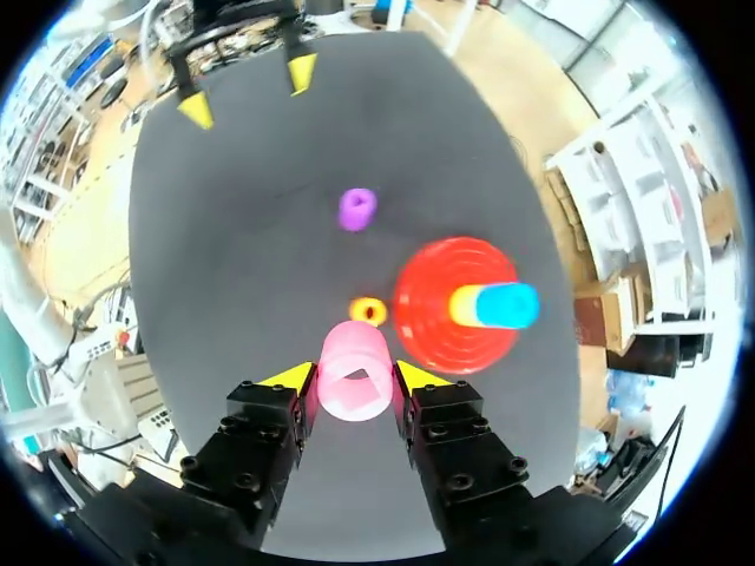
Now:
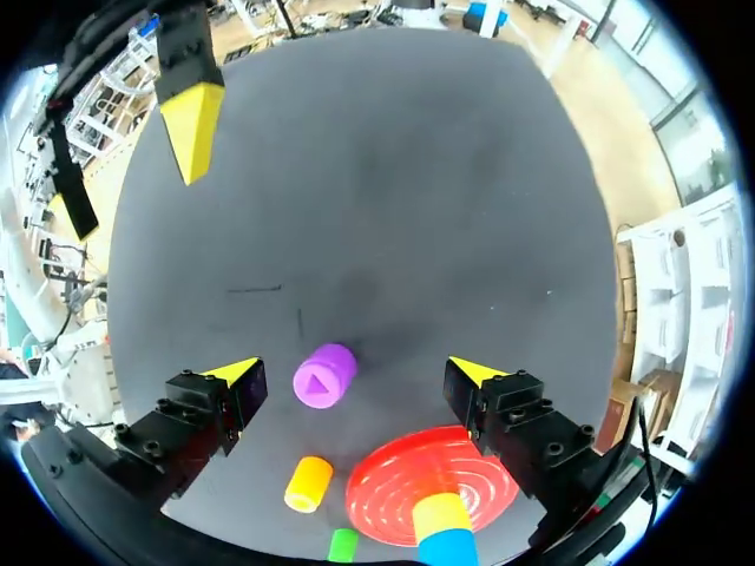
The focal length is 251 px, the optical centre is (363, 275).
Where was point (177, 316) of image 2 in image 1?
[223, 237]
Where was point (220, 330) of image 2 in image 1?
[268, 227]
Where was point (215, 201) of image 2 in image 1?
[245, 153]
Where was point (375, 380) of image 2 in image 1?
[385, 218]
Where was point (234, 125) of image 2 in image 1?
[243, 111]
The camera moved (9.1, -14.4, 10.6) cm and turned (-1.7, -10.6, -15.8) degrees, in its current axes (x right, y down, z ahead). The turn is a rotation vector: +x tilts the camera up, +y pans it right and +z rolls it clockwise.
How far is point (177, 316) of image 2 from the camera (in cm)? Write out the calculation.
Same point in image 1: (223, 237)
Lens distortion: too large to triangulate
Estimated depth ≈ 21.0 cm
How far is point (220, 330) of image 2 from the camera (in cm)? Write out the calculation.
Same point in image 1: (268, 227)
Lens distortion: too large to triangulate
Estimated depth ≈ 20.2 cm
